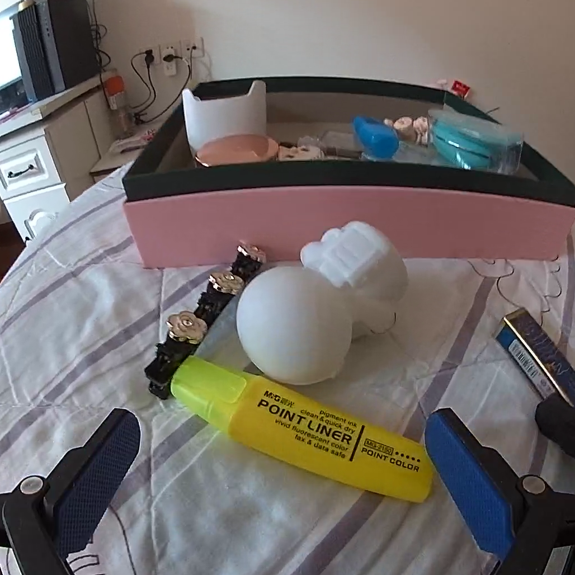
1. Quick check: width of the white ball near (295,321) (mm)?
Roughly 42 millimeters.
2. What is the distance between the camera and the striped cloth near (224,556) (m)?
The camera is 0.091 meters from the striped cloth near (224,556).
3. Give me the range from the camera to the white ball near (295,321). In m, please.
0.119 meters, roughly.
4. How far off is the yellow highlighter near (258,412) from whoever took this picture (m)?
0.115 meters, roughly.
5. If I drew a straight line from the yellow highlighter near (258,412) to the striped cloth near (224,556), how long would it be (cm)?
About 5.3 centimeters, straight-line.
